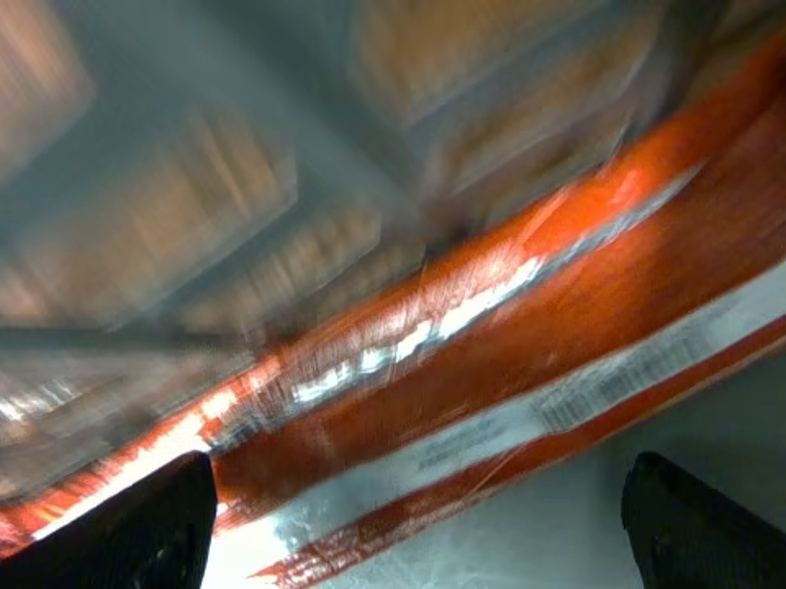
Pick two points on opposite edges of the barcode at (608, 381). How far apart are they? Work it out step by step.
True size: about 2.8 cm
Opposite edges: (542, 417), (704, 332)
Size in the image = sqrt((704 - 542)^2 + (417 - 332)^2) = 183 px
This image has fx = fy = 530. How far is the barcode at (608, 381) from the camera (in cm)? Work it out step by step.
Depth = focal length * true size / size in the image = 530 * 2.8 / 183 = 8.1 cm
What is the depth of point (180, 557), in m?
0.089
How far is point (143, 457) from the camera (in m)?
0.096
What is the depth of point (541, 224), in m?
0.077
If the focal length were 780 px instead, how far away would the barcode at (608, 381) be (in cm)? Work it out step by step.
Depth = focal length * true size / size in the image = 780 * 2.8 / 183 = 11.9 cm
